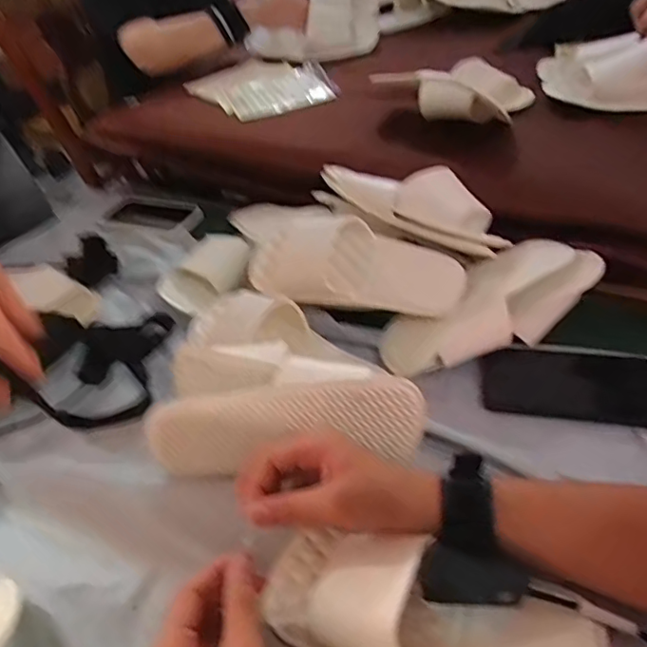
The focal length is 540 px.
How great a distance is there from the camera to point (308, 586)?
0.423 m

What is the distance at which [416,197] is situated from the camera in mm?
605

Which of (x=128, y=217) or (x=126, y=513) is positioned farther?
(x=128, y=217)

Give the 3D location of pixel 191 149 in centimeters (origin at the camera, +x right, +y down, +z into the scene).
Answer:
(-22.5, -29.7, 92.3)

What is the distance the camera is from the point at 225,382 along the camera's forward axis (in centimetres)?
50.4

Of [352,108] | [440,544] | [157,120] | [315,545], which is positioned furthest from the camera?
[157,120]

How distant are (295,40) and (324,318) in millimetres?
729

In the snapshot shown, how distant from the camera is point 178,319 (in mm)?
664

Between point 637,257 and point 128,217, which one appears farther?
point 128,217

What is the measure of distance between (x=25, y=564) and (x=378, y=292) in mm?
411

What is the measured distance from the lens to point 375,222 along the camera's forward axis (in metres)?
0.628

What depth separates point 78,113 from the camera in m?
1.371

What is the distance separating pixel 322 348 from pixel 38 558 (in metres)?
0.327

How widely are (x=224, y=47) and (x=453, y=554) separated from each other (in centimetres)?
103.5

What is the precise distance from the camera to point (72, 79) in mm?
1347

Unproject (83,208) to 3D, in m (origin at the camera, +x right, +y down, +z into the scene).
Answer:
(-0.420, -0.201, 0.950)

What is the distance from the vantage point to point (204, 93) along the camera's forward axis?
998 mm

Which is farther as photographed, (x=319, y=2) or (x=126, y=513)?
(x=319, y=2)

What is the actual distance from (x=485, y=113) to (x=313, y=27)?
513 mm

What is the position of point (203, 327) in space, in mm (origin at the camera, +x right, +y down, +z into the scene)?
(-142, 4, 644)

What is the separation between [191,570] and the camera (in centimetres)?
44.5

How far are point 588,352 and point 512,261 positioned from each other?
12.3cm

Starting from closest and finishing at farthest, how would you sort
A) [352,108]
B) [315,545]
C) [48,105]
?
1. [315,545]
2. [352,108]
3. [48,105]
